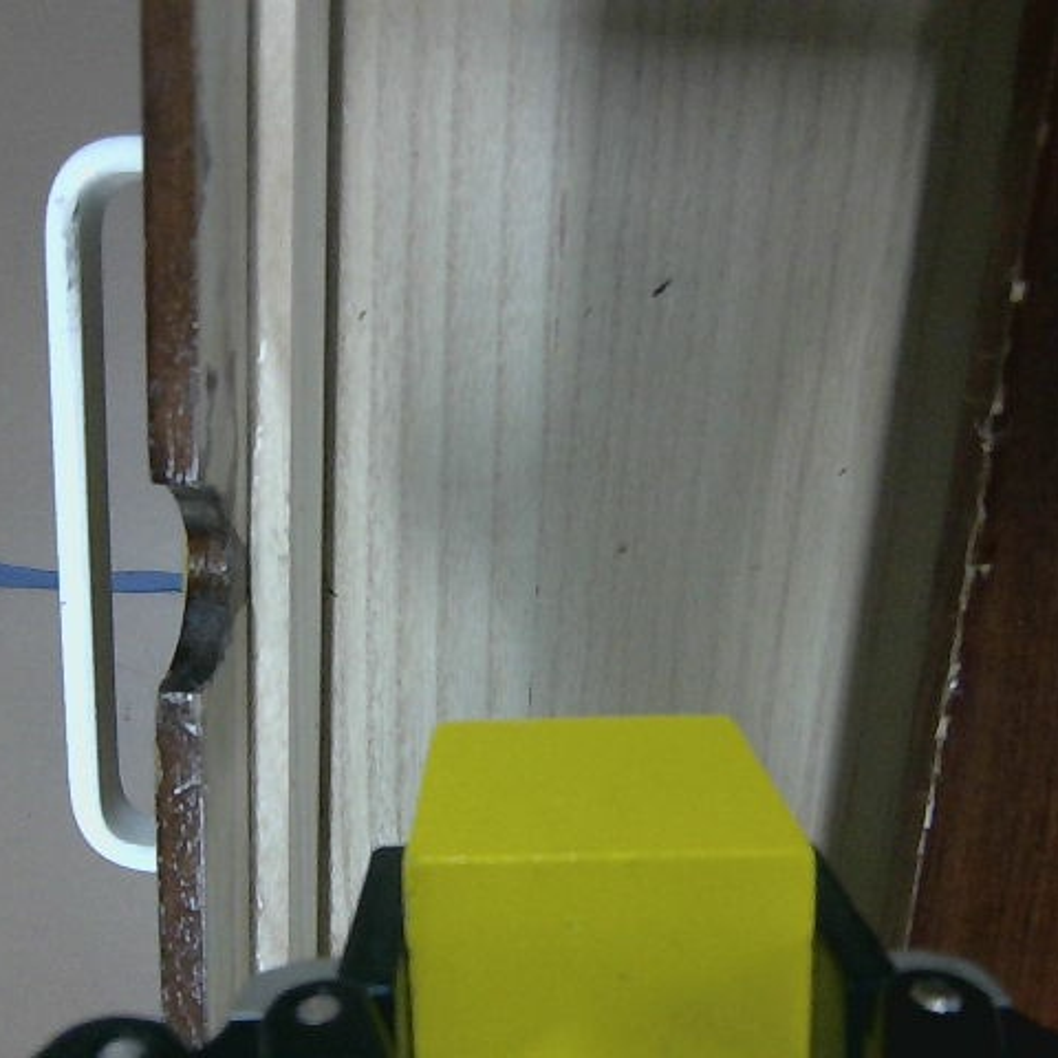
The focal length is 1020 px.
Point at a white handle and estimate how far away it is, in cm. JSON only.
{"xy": [102, 166], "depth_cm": 20.8}
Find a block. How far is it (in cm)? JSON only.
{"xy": [611, 871], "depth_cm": 12.5}
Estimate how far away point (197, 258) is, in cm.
17.8
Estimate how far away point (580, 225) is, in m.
0.243
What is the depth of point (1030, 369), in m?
0.167
